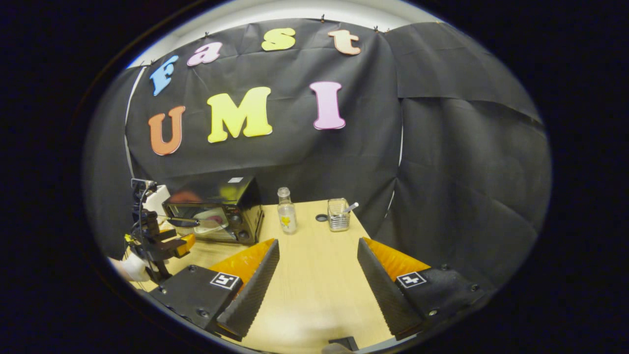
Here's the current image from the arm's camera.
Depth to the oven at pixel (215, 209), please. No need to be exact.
Roughly 40 centimeters.
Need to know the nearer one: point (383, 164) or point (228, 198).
Point (228, 198), by the look of it.
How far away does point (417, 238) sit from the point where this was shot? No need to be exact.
72 centimeters or so.
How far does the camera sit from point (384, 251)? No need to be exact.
The camera is 11 centimeters from point (384, 251).
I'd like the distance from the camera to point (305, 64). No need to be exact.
It's about 62 centimeters away.
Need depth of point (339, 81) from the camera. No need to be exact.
Looks like 67 centimeters.
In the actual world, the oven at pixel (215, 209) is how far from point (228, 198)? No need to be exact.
The distance is about 5 centimeters.
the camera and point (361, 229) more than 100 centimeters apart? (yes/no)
No
